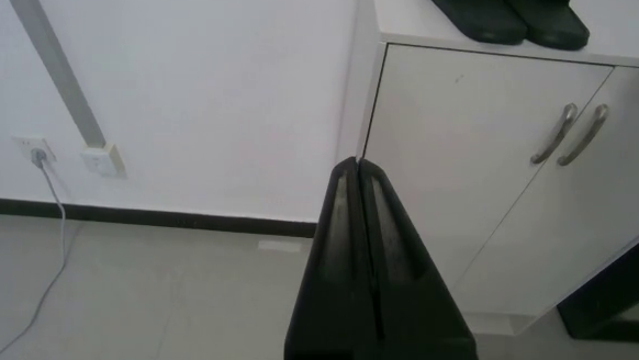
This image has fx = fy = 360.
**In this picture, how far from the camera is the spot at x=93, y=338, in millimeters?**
Approx. 716mm.

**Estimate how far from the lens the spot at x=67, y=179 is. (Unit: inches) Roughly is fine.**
Approx. 31in.

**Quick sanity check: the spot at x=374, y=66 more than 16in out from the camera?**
No.

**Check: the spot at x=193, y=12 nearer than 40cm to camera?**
No.

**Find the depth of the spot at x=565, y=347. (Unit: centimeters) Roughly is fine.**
Approx. 80cm.

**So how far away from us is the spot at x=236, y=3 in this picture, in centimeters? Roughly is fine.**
Approx. 51cm.

